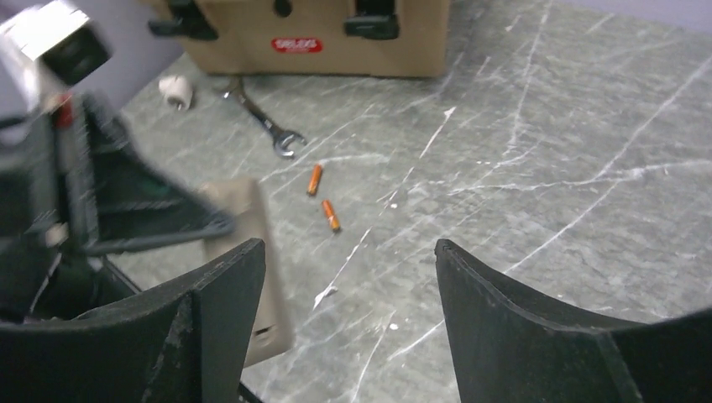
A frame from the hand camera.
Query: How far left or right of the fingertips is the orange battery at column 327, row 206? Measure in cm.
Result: 3.8 cm left
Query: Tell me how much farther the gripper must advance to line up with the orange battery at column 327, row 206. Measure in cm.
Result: 20.6 cm
